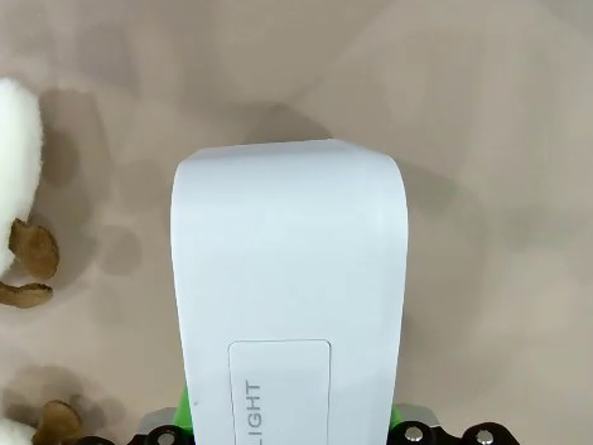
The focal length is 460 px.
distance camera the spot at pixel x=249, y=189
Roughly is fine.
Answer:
Looks like 8 cm.
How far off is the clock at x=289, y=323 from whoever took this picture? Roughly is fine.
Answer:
8 cm.
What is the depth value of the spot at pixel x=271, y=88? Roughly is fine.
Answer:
Around 15 cm.
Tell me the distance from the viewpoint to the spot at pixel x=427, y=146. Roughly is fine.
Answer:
I'd say 15 cm.
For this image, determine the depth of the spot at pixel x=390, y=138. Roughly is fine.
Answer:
Close to 15 cm.
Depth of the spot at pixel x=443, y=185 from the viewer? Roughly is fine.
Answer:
The spot at pixel x=443, y=185 sits about 16 cm away.
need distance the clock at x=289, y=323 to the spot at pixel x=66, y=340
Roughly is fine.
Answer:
Somewhere around 13 cm.
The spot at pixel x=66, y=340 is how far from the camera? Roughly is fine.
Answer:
About 17 cm from the camera.
